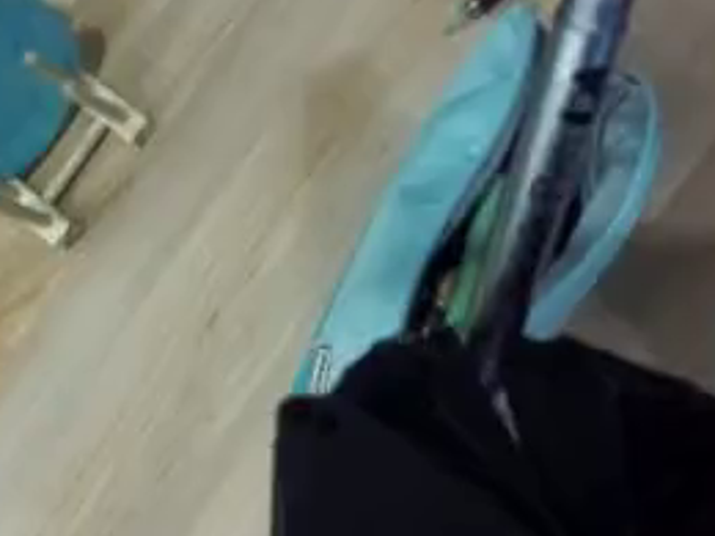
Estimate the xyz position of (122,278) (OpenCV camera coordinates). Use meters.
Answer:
(-0.125, 0.006, 0.520)

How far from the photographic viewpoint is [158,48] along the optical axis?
1.741ft

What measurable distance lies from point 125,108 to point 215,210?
71 millimetres

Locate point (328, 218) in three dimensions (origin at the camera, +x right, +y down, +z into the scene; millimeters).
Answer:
(-15, -25, 503)

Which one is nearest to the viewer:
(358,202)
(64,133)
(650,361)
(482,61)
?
(482,61)

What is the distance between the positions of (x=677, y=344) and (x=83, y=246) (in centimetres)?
29.9

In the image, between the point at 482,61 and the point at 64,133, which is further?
the point at 64,133

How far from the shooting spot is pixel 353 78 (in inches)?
20.01

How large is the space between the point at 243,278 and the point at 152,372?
2.69 inches

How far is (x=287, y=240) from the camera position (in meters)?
0.505

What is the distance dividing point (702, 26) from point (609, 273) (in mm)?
121

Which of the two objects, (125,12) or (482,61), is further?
(125,12)

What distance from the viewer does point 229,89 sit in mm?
520

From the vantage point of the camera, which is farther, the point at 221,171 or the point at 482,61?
the point at 221,171

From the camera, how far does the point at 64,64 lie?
0.496 meters

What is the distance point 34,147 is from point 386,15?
0.197m

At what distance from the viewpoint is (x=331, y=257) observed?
500 mm

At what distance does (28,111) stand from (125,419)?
0.547ft

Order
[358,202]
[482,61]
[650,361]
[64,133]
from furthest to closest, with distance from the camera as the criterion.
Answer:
1. [64,133]
2. [358,202]
3. [650,361]
4. [482,61]

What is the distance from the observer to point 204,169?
51.8cm

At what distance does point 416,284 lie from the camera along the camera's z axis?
1.336ft

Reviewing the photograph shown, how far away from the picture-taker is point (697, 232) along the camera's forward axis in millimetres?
469

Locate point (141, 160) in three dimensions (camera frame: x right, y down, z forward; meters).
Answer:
(-0.115, -0.057, 0.526)
